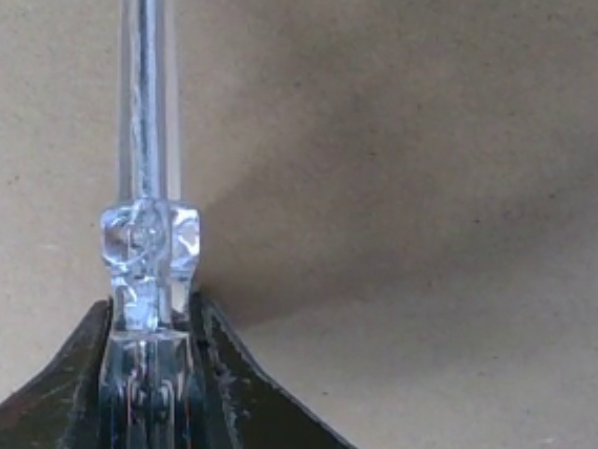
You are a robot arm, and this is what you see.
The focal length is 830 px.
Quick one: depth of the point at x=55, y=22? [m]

Roughly 0.126 metres from the viewpoint.

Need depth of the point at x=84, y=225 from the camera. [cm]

That's 14.5 centimetres.

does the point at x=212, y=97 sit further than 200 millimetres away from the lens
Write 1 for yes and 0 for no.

0

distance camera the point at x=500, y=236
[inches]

Its depth is about 5.2 inches.

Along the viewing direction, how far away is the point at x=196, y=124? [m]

0.131 metres from the camera.

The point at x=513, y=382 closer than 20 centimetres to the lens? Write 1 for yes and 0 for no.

1

